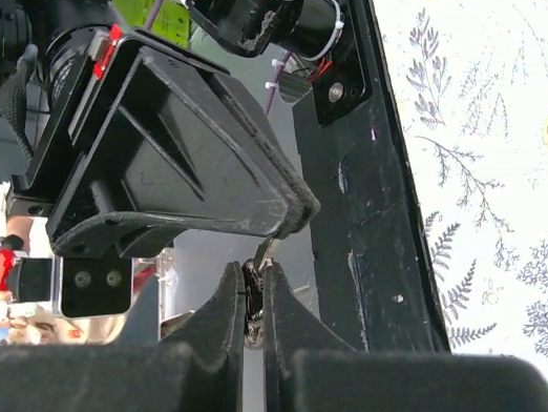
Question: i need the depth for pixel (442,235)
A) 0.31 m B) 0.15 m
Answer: A

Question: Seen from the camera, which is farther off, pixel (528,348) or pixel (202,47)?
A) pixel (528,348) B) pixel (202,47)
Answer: B

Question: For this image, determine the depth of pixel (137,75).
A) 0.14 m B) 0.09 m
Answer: A

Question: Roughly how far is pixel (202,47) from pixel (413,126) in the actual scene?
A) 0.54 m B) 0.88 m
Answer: A

